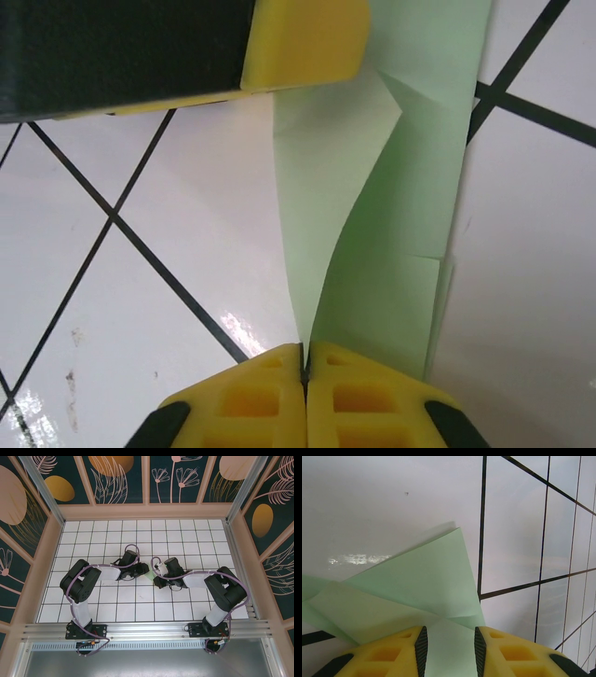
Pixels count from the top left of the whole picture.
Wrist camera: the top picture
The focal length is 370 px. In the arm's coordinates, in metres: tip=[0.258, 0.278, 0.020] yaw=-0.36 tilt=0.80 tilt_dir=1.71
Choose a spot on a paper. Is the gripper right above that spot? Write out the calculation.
Paper: at (372, 279)
Spot straight below the gripper: (322, 358)
Gap right in the picture ≈ 0.016 m
Gap up in the picture ≈ 0.022 m
Picture right, in the arm's axes = (cos(yaw), sin(yaw)) = (cos(-0.36), sin(-0.36)) = (0.936, -0.352)
Picture up, in the arm's axes = (-sin(yaw), cos(yaw)) = (0.352, 0.936)
Move = gap right × picture right + gap up × picture up = 0.016 × (0.936, -0.352) + 0.022 × (0.352, 0.936) = (0.023, 0.015) m
Target = tip + move = (0.258, 0.278) + (0.023, 0.015) = (0.281, 0.293) m
Length of the move = √(0.023² + 0.015²) = 0.027 m
Lined up (within 0.02 m)? 0.027 ≥ 0.02, so no
